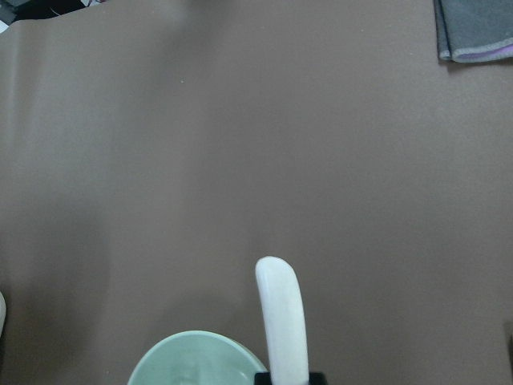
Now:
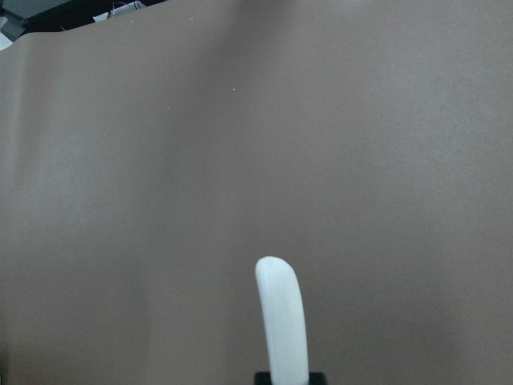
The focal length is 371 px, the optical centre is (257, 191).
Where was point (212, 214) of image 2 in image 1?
[158, 189]
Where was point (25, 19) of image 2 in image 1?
[15, 7]
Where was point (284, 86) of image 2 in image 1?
[221, 81]
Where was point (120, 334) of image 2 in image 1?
[88, 277]
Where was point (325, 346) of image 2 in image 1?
[229, 292]
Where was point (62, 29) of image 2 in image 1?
[51, 12]
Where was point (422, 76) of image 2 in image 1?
[329, 77]
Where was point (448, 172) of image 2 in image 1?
[335, 163]
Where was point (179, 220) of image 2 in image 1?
[134, 193]
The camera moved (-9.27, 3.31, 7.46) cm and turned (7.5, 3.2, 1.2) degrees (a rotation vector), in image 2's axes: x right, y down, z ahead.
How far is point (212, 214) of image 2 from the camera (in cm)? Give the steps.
In image 1: (158, 189)
Lens distortion: small
With the camera's turn undone = (158, 189) rotated by (-7.5, -3.2, -1.2) degrees = (135, 241)
Parallax in x = 135 − 212 = -77 px
Pixels from centre = 135 − 257 = -122 px
Depth = (focal length × move right − pixels from centre × move ahead) ÷ parallax = (371 × (-9.27) − (-122) × 7.46) ÷ (-77) = (-3439.17 − (-910.12)) ÷ (-77) = -2529.05 ÷ (-77) = 32.8 cm
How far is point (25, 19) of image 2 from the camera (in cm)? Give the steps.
In image 1: (15, 7)
Lens distortion: small
With the camera's turn undone = (15, 7) rotated by (-7.5, -3.2, -1.2) degrees = (-5, 64)
Parallax in y = 64 − 19 = 45 px
Pixels from centre = 64 − 191 = -127 px
Depth = (focal length × move down − pixels from centre × move ahead) ÷ parallax = (371 × 3.31 − (-127) × 7.46) ÷ 45 = (1228.01 − (-947.42)) ÷ 45 = 2175.43 ÷ 45 = 48.3 cm
